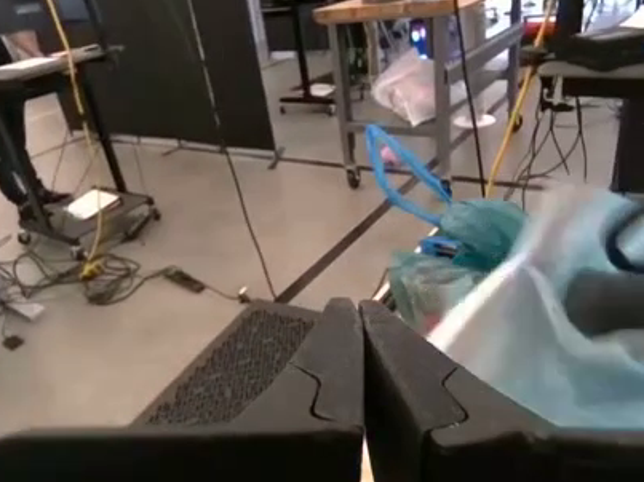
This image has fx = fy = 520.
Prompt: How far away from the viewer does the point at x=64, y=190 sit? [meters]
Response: 3.20 metres

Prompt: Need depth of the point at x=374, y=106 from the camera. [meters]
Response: 3.20 metres

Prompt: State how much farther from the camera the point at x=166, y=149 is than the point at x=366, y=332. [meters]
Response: 4.06 metres

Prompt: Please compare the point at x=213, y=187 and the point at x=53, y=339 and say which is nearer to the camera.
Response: the point at x=53, y=339

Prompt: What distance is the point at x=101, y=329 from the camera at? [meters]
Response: 2.19 metres

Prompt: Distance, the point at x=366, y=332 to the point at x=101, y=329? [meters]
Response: 2.33 metres

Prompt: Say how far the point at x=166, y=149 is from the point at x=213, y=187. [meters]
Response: 0.99 metres

